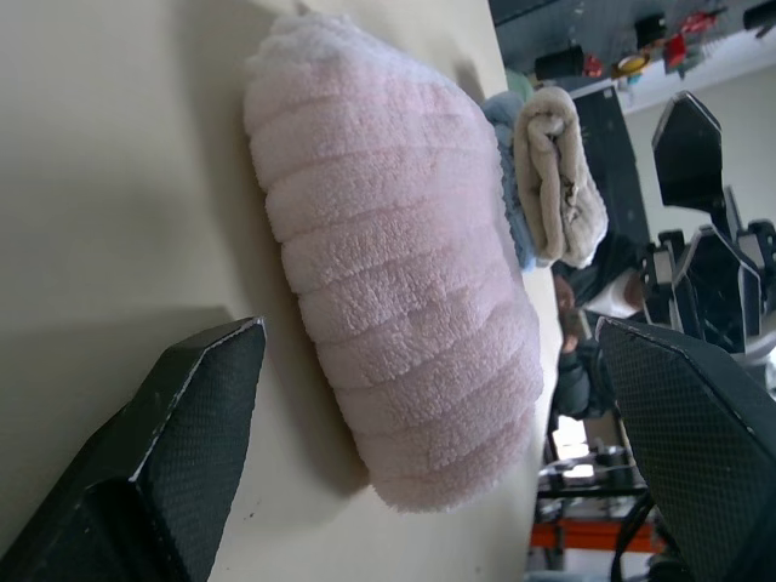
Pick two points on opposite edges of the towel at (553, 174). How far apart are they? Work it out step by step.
Actual span ≈ 14.8 cm
Endpoints: (531, 98), (581, 267)
Span in the image = √((581 - 531)² + (267 - 98)²) = 176 px
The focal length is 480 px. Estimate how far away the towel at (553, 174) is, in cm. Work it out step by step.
Distance = focal length × actual span / span in the image = 480 × 14.8 / 176 = 40.4 cm
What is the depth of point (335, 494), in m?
0.114
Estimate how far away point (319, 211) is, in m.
0.096
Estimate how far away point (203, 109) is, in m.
0.099
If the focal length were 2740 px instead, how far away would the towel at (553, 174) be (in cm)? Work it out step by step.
Distance = focal length × actual span / span in the image = 2740 × 14.8 / 176 = 230.4 cm
